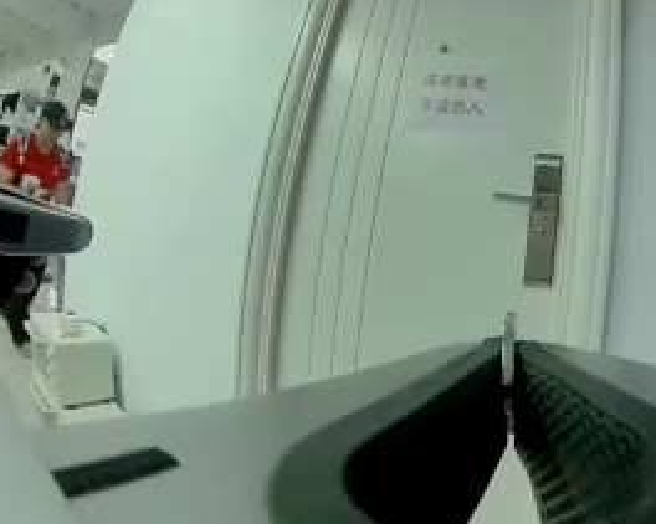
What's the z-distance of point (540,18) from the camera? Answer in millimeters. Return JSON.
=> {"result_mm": 820}
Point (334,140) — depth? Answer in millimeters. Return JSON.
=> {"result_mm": 1177}
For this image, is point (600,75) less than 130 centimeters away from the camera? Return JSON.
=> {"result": true}
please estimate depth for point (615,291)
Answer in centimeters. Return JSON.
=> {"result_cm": 71}
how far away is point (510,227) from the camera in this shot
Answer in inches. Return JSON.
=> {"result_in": 35}
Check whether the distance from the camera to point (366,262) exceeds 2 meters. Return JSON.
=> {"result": false}
